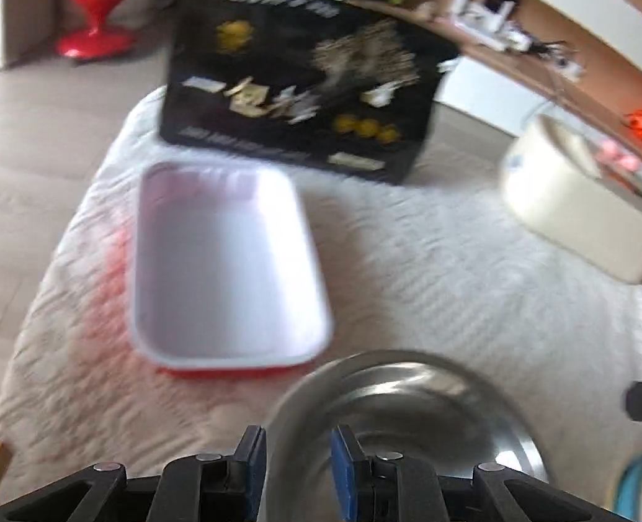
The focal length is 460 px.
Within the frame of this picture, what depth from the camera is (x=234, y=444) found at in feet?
0.805

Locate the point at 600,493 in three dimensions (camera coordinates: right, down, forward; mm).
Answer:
(239, 184, 302)

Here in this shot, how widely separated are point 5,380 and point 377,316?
261mm

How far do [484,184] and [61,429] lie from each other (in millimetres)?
498

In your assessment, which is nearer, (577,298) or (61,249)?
(61,249)

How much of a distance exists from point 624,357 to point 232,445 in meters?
0.426

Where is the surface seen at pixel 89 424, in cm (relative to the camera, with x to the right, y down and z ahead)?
(-12.9, 8.8, 22.3)

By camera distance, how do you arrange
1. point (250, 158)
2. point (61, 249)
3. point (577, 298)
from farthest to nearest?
1. point (577, 298)
2. point (250, 158)
3. point (61, 249)

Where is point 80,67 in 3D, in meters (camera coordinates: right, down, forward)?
(-0.693, -0.597, 1.159)

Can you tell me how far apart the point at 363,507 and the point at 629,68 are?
234.2 centimetres

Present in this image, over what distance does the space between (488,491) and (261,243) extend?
11.45 inches

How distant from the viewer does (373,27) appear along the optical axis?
1.130ft

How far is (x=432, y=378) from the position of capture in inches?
9.99

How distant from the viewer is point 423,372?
0.252 meters

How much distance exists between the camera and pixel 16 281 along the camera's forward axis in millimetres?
685

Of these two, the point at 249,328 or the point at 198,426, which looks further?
the point at 249,328

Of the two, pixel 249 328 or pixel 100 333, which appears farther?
pixel 249 328

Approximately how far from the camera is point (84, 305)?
0.269 metres

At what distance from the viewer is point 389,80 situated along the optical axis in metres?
0.387

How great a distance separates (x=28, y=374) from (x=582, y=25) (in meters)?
1.830

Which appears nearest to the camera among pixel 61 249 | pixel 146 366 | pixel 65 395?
pixel 65 395

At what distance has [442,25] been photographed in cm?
154.4

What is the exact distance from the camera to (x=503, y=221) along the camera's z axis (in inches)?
19.42
